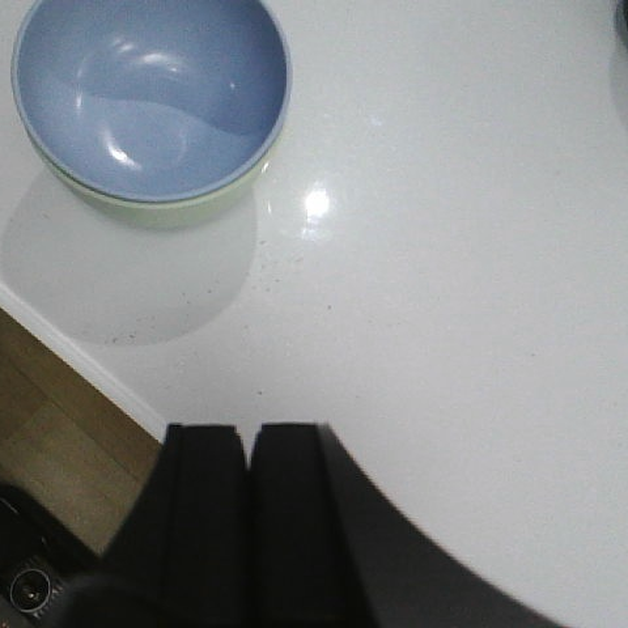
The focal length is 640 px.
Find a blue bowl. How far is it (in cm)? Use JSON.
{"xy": [152, 98], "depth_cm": 37.2}
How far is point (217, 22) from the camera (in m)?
0.35
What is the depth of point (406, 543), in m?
0.08
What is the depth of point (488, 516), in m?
0.31
